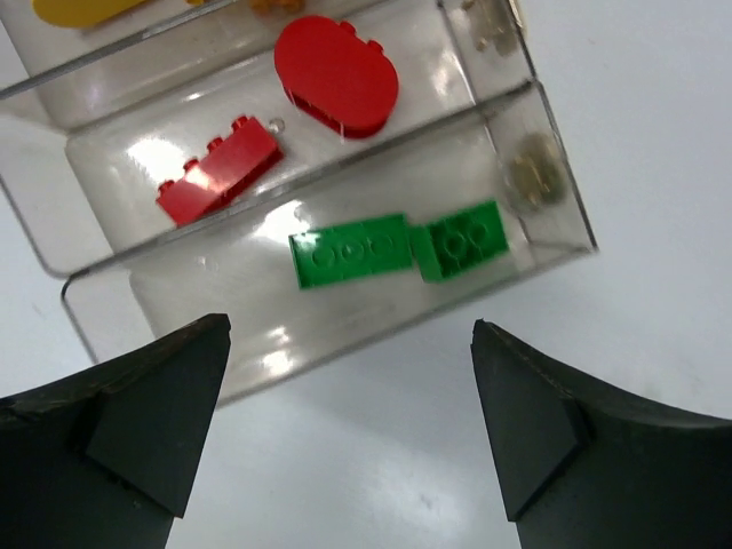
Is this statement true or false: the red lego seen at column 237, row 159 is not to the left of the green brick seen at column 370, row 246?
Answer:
false
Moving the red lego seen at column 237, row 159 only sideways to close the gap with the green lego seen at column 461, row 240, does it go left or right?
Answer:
right
